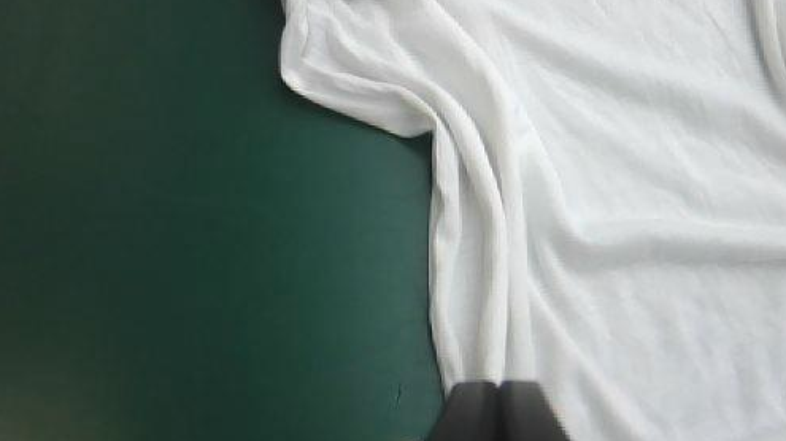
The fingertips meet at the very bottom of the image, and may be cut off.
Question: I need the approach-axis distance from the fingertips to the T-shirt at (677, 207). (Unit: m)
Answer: 0.265 m

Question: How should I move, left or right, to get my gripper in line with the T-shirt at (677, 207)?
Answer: Right

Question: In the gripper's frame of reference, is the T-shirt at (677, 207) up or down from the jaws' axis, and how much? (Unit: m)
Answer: Down 0.055 m

